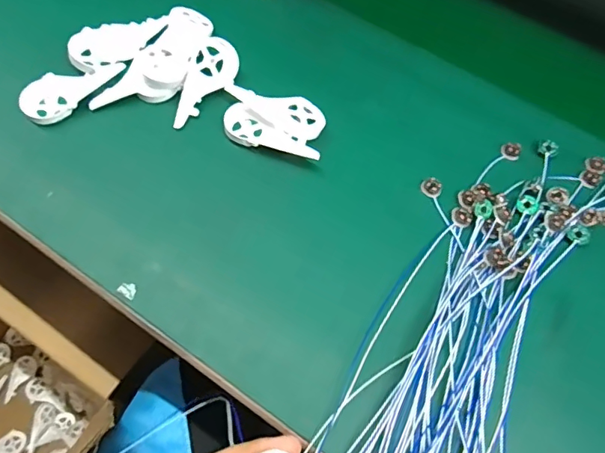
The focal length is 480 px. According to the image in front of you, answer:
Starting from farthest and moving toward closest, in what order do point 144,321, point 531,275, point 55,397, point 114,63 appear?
point 55,397 → point 114,63 → point 531,275 → point 144,321

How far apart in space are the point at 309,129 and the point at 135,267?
7.49 inches

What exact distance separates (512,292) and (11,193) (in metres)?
0.419

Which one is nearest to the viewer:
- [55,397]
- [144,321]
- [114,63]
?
[144,321]

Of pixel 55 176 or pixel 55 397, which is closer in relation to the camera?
pixel 55 176

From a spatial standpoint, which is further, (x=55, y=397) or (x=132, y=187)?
(x=55, y=397)

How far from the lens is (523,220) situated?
42.8 cm

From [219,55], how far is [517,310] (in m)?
0.348

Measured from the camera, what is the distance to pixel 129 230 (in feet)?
1.298

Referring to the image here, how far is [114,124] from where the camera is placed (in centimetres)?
43.5

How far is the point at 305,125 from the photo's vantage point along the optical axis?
430 millimetres

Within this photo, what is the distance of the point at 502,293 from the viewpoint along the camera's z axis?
15.67 inches

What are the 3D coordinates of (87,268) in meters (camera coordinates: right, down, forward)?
(-0.169, 0.032, 0.375)

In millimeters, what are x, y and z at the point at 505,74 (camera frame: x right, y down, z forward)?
(501, -381, 1191)

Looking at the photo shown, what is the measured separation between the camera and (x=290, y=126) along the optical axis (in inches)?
16.87

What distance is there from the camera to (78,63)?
44.2 cm

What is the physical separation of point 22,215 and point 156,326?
14.7 cm

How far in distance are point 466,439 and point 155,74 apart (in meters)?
0.391

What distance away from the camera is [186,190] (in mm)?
424

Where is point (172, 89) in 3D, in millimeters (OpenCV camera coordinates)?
(-122, -130, 439)

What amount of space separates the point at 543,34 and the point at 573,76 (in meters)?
0.158

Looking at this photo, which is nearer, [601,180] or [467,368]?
[467,368]

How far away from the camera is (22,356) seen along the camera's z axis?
3.310 feet
